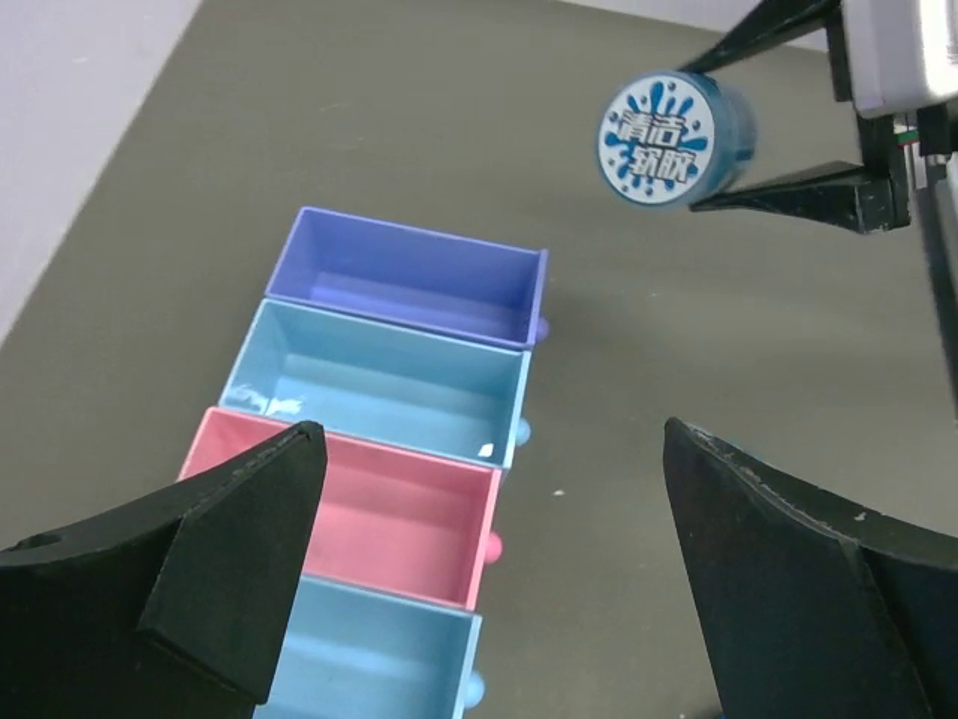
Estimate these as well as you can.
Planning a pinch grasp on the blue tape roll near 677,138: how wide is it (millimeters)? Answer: Just about 81 mm.
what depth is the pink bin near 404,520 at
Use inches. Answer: Maybe 15.0 in.
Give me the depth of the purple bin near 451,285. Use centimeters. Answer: It's 43.7 cm away.
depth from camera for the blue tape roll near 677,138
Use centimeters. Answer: Around 27.5 cm.
